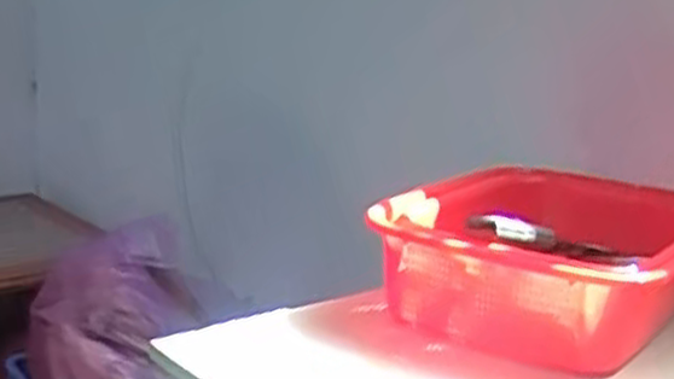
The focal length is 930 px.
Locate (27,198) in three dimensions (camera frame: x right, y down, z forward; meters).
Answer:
(-0.803, 0.023, 2.395)

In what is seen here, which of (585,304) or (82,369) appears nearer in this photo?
(585,304)

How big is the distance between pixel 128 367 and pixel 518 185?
662 millimetres

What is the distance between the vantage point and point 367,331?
90.2cm

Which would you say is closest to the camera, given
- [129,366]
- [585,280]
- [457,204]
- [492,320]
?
[585,280]

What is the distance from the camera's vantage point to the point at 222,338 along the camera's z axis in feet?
2.701

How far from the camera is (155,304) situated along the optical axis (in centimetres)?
144.2

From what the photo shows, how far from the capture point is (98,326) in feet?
4.656

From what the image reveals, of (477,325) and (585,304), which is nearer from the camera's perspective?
(585,304)

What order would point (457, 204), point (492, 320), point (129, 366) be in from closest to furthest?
point (492, 320) → point (457, 204) → point (129, 366)

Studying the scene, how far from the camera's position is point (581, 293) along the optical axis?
0.770 metres

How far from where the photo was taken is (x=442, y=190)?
3.363ft

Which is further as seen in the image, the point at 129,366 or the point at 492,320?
the point at 129,366

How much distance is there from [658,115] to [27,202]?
171.4 cm

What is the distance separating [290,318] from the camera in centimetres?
88.5

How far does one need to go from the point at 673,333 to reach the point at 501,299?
19.5cm

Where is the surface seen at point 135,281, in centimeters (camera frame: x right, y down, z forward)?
(-31.2, 14.3, 143.6)

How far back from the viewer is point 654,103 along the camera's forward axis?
1164 mm

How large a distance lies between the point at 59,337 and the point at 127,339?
102mm

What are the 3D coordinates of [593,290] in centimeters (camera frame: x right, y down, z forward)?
(21.3, 8.4, 77.6)

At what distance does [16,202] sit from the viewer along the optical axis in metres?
2.365

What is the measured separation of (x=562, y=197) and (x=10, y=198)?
172.0 centimetres

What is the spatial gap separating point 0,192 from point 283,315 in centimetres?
170.7
